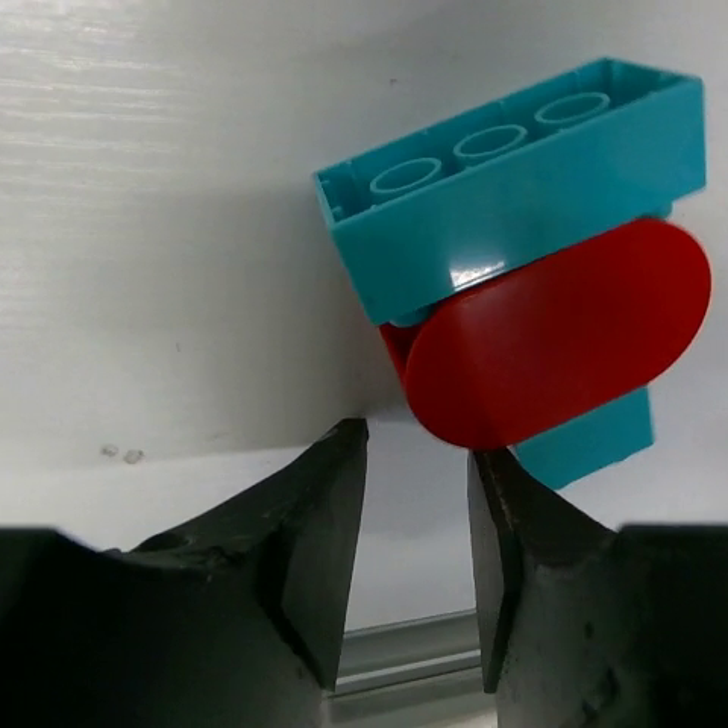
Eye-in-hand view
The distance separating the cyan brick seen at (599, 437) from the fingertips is 1.8 inches.
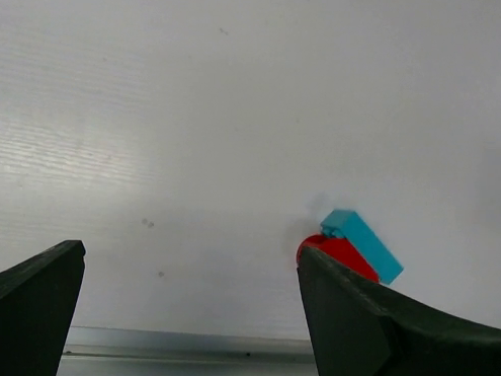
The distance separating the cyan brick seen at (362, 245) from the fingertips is 7.9 inches.
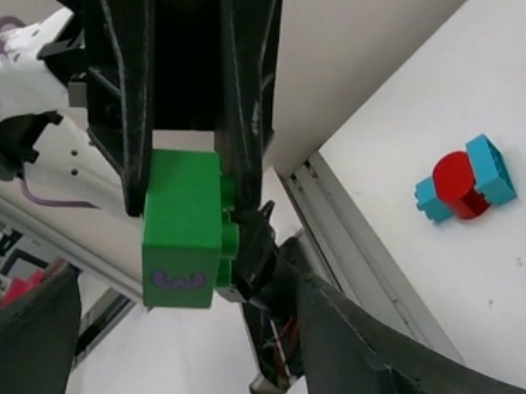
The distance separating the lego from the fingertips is 0.9 inches.
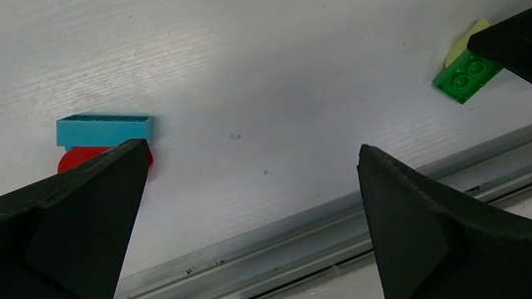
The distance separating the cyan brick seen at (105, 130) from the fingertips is 6.7 inches.
